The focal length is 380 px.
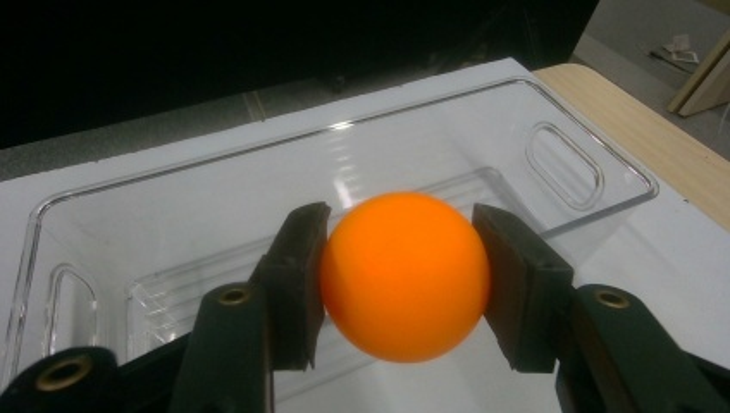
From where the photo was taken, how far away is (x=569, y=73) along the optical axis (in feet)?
1.268

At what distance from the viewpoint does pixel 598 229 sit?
0.170m

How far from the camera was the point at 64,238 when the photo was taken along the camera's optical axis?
0.535 ft

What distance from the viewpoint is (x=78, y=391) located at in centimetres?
5.1

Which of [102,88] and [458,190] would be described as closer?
[458,190]

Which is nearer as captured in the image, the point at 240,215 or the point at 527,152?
the point at 240,215

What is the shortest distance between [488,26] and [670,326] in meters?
1.273

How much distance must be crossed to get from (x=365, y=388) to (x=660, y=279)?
0.599ft

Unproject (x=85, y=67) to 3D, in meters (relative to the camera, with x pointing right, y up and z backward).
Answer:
(-0.778, 0.386, -1.035)

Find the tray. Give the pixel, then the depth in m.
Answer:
(174, 226), 0.196 m

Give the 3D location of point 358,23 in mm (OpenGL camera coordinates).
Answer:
(-17, 587, -1196)

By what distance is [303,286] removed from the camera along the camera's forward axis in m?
0.070

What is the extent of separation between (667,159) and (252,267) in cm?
33.6

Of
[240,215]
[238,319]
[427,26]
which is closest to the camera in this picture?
[238,319]

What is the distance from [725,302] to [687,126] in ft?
5.028

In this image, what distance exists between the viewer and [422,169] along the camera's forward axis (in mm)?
248

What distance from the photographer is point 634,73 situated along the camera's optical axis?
156.8 cm

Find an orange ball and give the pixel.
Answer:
(405, 274)

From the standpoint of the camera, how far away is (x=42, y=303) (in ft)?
0.460
